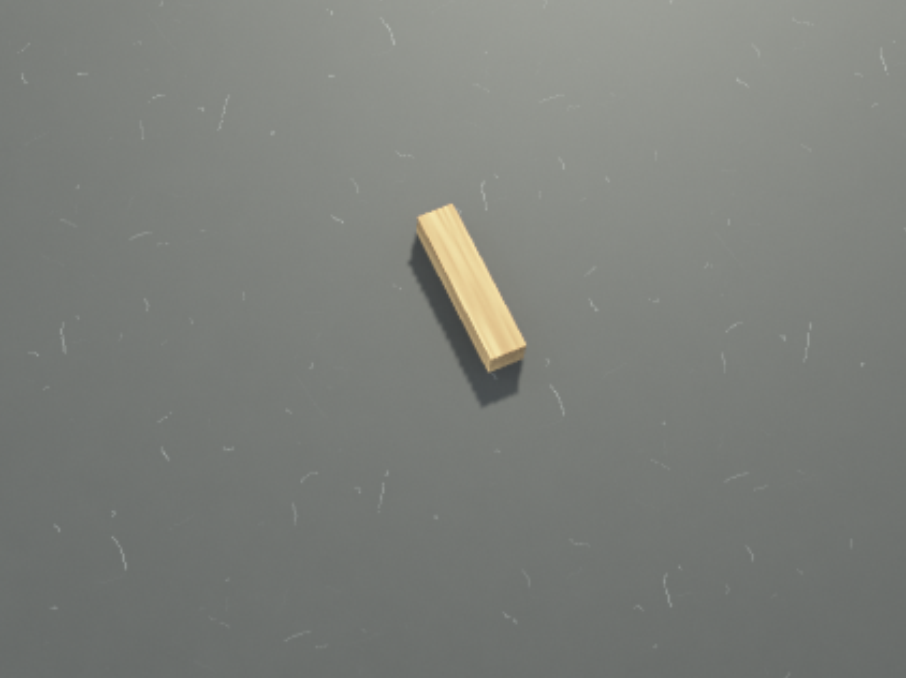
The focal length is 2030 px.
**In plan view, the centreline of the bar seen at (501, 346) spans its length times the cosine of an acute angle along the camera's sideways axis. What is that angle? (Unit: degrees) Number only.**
65

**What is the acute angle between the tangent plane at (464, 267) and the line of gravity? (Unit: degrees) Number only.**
90

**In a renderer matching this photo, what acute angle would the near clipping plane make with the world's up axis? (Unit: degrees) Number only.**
65

